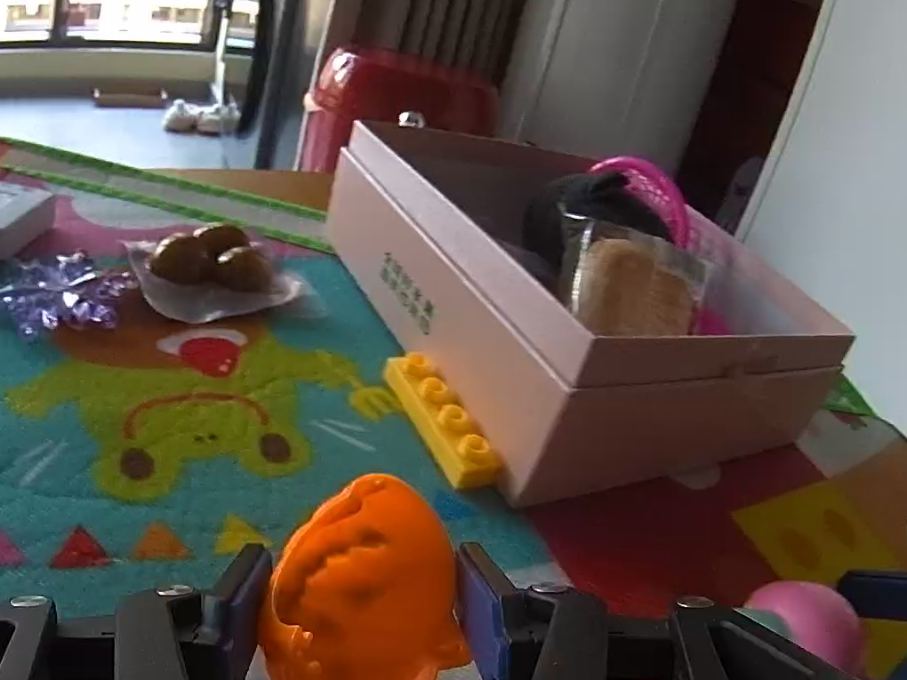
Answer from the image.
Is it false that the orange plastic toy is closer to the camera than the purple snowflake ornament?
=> no
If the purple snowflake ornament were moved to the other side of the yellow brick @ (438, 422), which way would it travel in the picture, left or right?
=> right
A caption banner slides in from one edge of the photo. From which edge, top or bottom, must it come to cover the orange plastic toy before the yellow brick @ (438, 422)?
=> bottom
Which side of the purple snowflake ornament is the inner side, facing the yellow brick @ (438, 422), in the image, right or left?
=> right
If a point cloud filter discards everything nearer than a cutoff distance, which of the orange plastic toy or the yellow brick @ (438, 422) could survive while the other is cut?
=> the yellow brick
